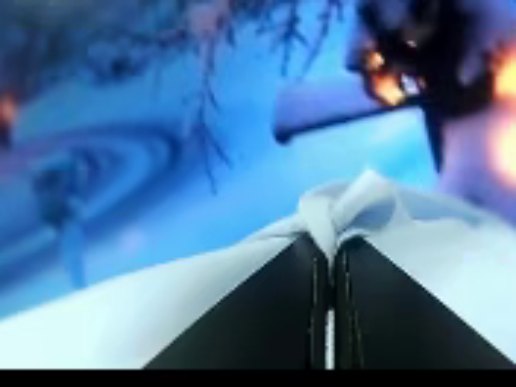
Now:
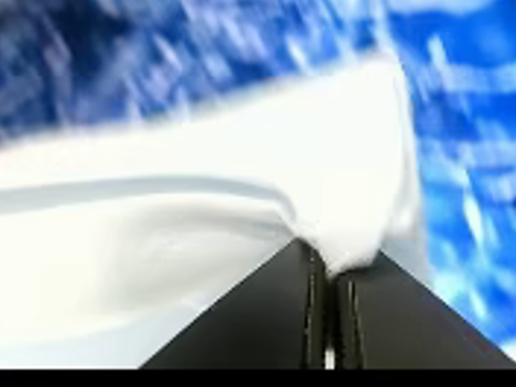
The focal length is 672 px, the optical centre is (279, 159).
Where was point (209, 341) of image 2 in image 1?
on the gripper
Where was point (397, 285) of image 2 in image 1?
on the gripper
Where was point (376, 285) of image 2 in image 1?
on the gripper
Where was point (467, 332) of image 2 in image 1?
on the gripper
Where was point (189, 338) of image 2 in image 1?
on the gripper
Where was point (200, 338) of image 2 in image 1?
on the gripper
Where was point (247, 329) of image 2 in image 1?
on the gripper
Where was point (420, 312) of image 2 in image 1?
on the gripper
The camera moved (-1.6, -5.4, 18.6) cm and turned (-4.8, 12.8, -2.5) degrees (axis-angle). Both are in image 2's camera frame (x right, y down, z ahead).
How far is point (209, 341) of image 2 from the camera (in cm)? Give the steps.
Same point in image 1: it moves with the camera, so can't triangulate
Depth by eye: about 11.1 cm
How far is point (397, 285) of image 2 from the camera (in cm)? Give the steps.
Same point in image 1: it moves with the camera, so can't triangulate
Depth by eye: about 13.5 cm
